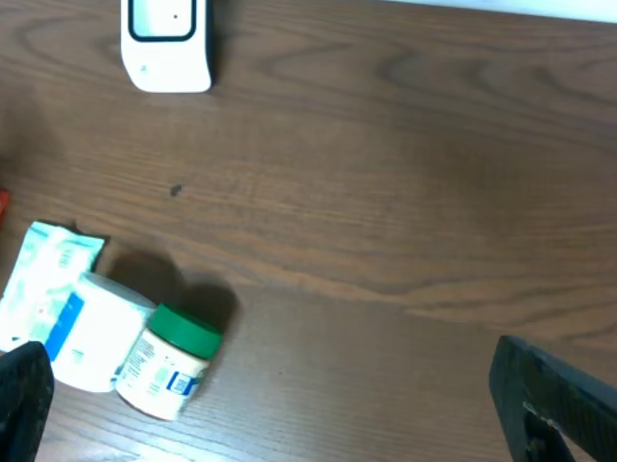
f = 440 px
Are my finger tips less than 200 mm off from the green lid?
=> No.
